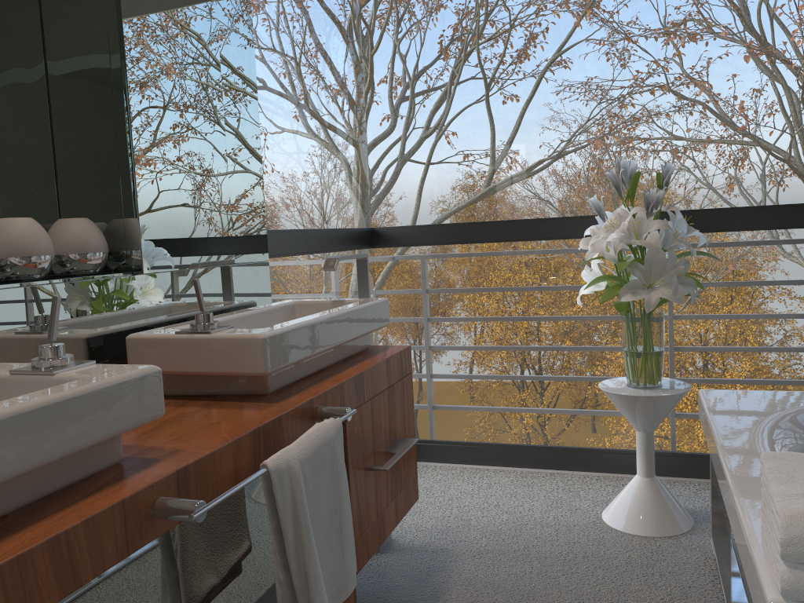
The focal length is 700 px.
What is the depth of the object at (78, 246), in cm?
159.9
